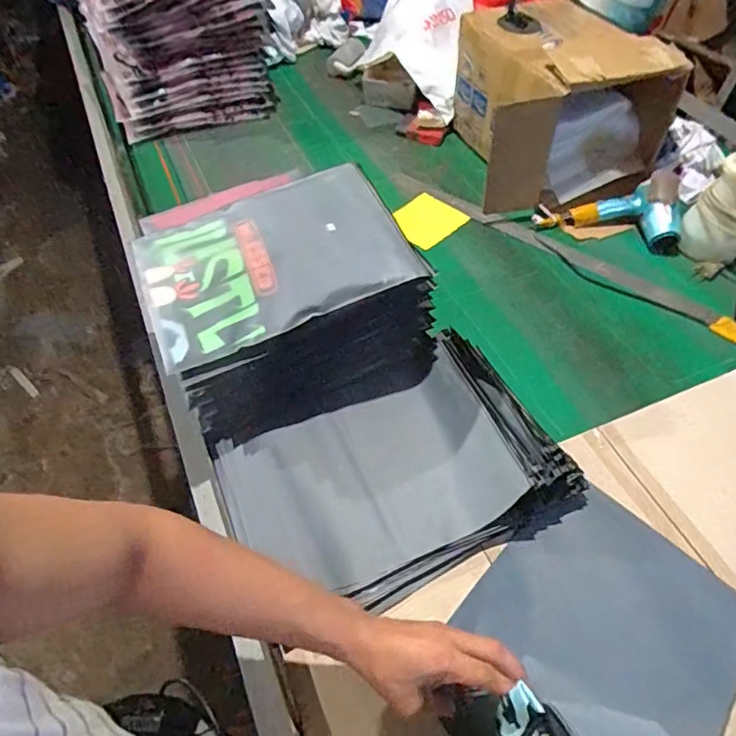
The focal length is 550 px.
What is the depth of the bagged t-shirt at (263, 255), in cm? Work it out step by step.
Edge pixels: (146, 310), (394, 218)
True span ~ 34.1 cm
Apparent span = sqrt((394 - 146)**2 + (310 - 218)**2) = 265 px
Distance = focal length * true span / apparent span = 550 * 34.1 / 265 = 70.8 cm
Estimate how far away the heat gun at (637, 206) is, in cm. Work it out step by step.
Edge pixels: (532, 214), (682, 214)
True span ~ 27.1 cm
Apparent span = 682 - 532 = 150 px
Distance = focal length * true span / apparent span = 550 * 27.1 / 150 = 99.4 cm
